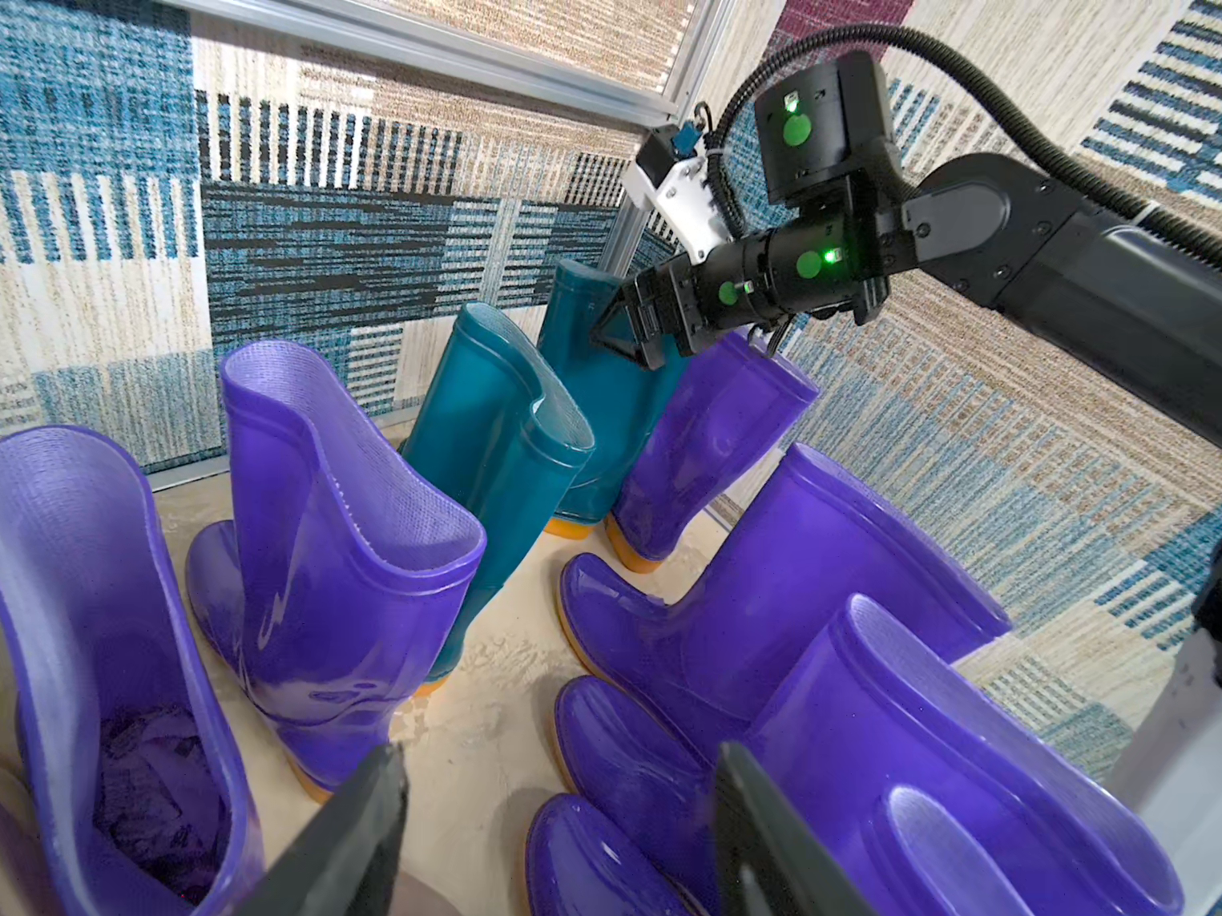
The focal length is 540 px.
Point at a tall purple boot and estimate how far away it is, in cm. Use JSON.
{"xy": [745, 395], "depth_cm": 52.3}
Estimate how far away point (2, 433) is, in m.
0.430
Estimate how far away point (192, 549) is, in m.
0.445
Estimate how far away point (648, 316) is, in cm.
40.9
